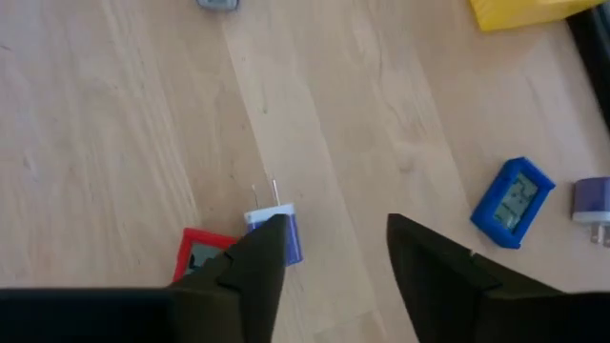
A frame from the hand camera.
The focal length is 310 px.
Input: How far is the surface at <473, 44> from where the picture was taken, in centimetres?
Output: Around 25.6 cm.
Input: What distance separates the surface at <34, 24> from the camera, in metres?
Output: Around 0.191 m.
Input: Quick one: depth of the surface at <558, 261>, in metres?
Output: Around 0.245 m.
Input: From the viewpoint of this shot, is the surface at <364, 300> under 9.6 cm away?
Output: No.
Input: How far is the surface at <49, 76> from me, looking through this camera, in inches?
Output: Around 7.4 in.
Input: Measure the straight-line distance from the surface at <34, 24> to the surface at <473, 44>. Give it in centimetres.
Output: Around 31.6 cm.
